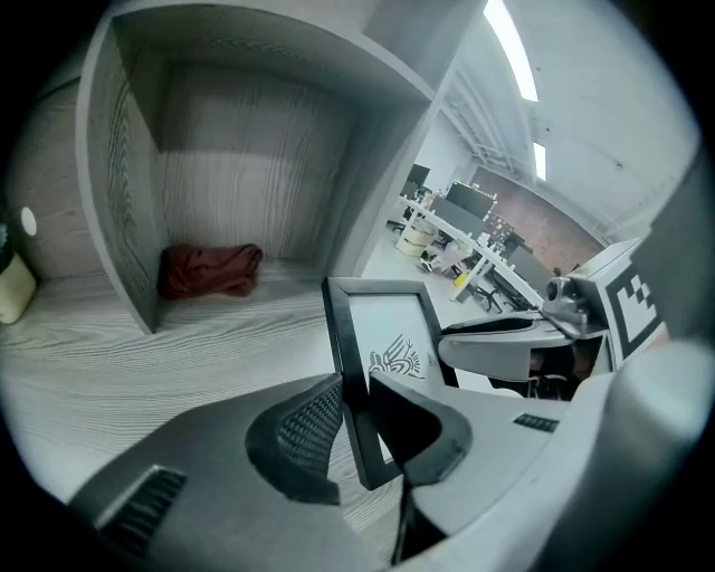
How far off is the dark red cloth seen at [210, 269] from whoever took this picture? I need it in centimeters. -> Roughly 17.9 cm
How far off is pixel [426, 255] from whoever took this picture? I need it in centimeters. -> Roughly 293.4 cm
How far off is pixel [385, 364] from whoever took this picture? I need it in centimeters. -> Roughly 12.4 cm
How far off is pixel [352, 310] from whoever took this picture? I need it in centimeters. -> Roughly 13.2 cm
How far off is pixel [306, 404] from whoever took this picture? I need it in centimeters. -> Roughly 6.4 cm
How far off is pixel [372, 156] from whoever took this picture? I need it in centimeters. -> Roughly 17.0 cm
